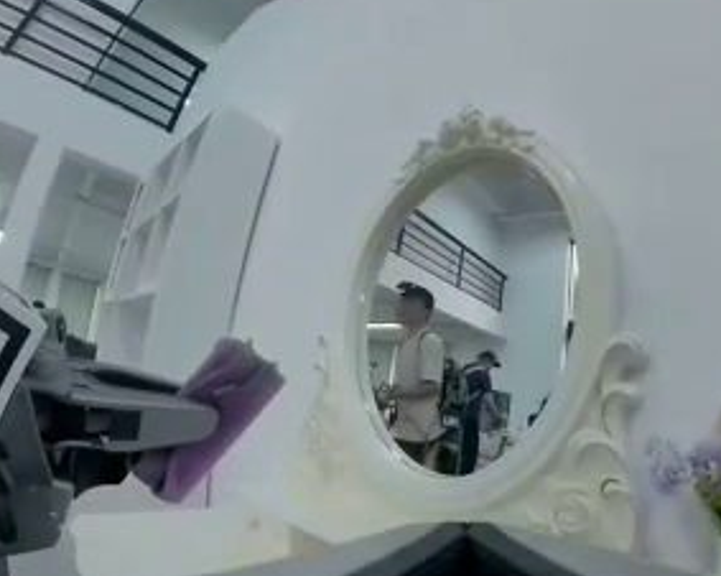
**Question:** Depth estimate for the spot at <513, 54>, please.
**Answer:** 73.1 cm from the camera.

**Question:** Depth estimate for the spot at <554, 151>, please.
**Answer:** 55.2 cm from the camera.

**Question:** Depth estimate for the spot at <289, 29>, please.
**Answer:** 195.4 cm from the camera.

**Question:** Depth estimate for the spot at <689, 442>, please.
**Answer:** 32.6 cm from the camera.

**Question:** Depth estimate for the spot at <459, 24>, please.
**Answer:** 90.4 cm from the camera.

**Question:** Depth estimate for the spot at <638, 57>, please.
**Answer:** 51.8 cm from the camera.

